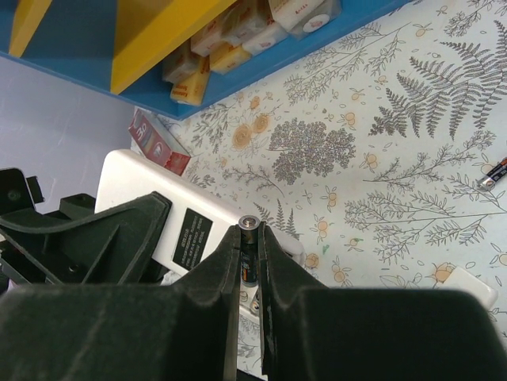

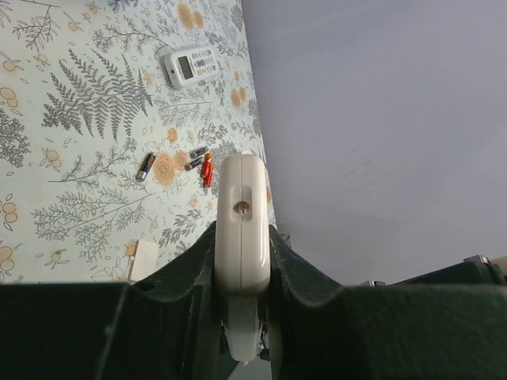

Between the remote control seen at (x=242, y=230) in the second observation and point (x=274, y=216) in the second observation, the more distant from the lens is point (x=274, y=216) in the second observation.
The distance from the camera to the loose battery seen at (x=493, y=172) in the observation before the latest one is twenty-six centimetres.
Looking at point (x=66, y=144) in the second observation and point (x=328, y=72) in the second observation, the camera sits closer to point (x=66, y=144) in the second observation.
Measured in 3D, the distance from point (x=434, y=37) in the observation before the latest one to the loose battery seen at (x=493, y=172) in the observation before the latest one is fifteen centimetres.
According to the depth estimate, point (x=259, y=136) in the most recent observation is seventy-three centimetres from the camera.
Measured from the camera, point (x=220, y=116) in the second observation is fifty-seven centimetres away.
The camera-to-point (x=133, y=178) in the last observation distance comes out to thirty-seven centimetres.
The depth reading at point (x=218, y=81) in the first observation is fifty-two centimetres.
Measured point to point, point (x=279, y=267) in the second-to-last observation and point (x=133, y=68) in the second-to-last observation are forty-five centimetres apart.
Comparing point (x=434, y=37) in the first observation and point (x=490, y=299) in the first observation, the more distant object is point (x=434, y=37) in the first observation.
